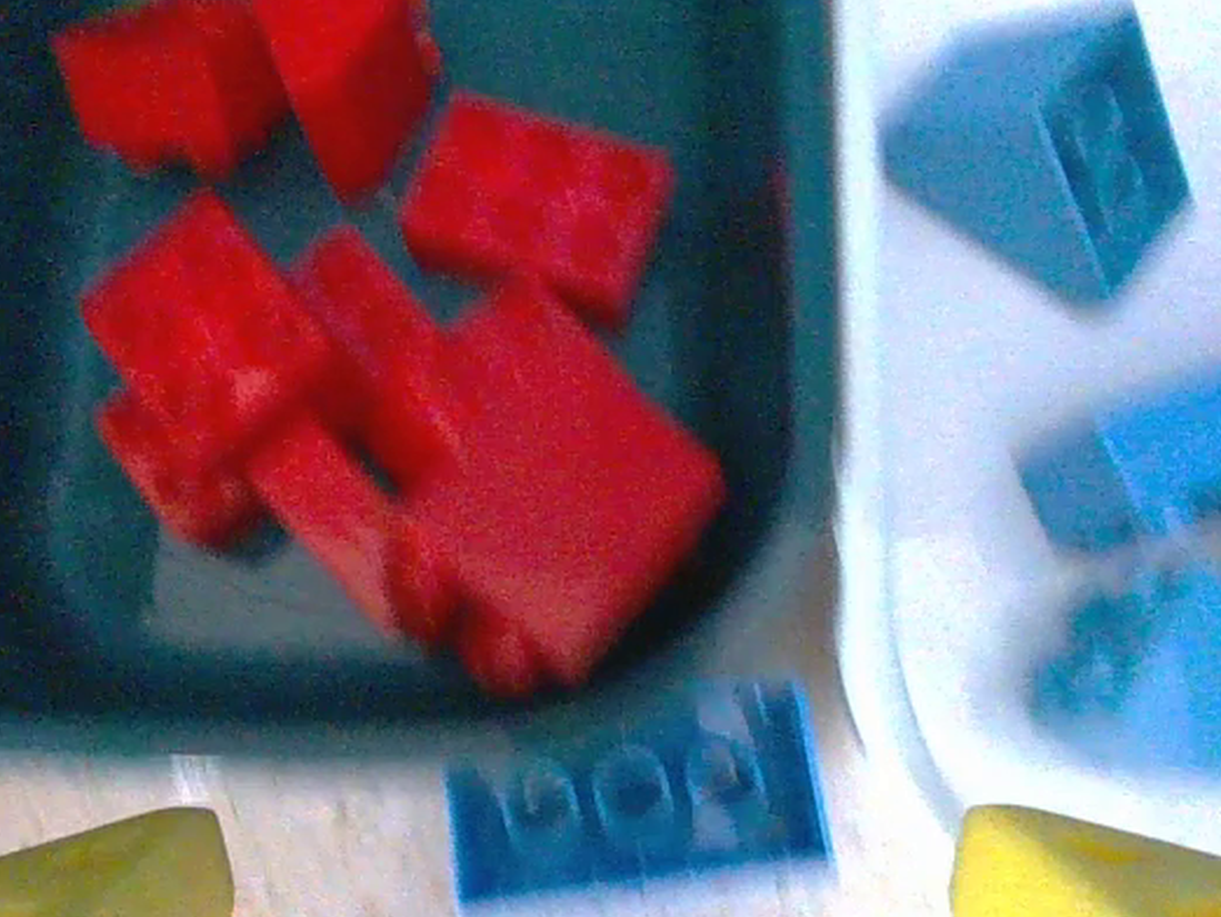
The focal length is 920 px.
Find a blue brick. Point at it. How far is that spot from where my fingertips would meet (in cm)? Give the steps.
Where the fingertips would meet: at (587, 854), depth ≈ 9.3 cm
Blue brick: at (1035, 136), depth ≈ 16.7 cm
Ahead = object depth − fingertip depth = 16.7 − 9.3 = 7.4 cm
Right of the fingertips ≈ 8.3 cm
Down from the fingertips ≈ -10.4 cm
Straight-line distance = √(ahead² + right² + down²) = √(7.4² + 8.3² + (-10.4)²) = 15.2 cm
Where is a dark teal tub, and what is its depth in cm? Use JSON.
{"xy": [12, 609], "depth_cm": 17.7}
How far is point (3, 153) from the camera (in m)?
0.186
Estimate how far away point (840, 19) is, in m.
0.136
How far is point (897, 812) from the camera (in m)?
0.173
